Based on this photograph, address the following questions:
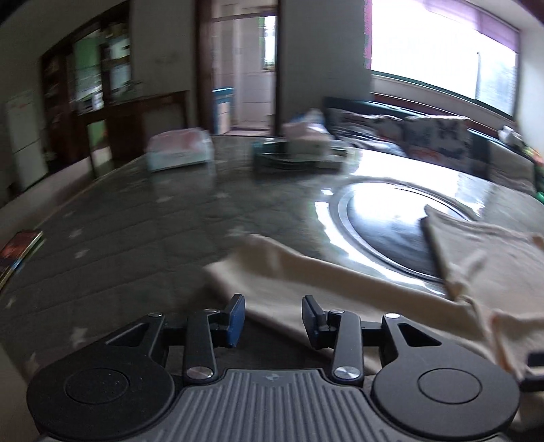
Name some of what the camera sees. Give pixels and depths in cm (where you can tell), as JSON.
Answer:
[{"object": "book", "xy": [17, 255]}, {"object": "grey quilted table", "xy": [135, 238], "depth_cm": 27.5}, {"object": "sleeve", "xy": [306, 282], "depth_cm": 21.9}]

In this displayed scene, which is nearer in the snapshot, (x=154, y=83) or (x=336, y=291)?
(x=336, y=291)

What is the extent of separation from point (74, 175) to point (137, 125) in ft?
4.204

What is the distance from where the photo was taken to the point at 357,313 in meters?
0.192

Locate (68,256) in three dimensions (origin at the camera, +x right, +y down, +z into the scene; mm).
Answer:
(-260, 21, 241)

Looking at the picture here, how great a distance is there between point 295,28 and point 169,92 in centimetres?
139.8

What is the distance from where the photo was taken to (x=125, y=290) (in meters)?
0.207

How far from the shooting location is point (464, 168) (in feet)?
5.205

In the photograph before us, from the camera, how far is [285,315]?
18.7cm

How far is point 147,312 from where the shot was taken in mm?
189

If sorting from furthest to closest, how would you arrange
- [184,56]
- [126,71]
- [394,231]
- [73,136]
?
[73,136] → [126,71] → [184,56] → [394,231]

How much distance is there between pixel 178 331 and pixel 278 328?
0.106m

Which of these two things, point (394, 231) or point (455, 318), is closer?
point (455, 318)

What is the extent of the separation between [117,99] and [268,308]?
116.15 inches

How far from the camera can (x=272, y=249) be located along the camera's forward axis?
0.778 ft

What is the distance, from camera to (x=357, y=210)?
1.122 ft

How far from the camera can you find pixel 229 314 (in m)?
0.103

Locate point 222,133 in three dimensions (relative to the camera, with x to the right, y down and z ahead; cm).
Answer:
(-75.6, -155.1, 342.5)
